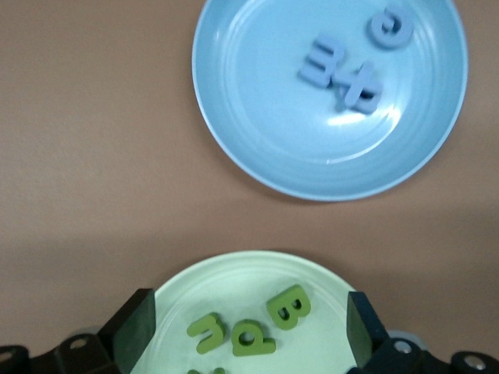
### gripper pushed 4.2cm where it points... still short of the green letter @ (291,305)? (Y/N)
Y

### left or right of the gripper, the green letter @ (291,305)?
Right

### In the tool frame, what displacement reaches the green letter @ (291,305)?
Right: 2.4cm, down: 3.5cm, forward: 7.4cm

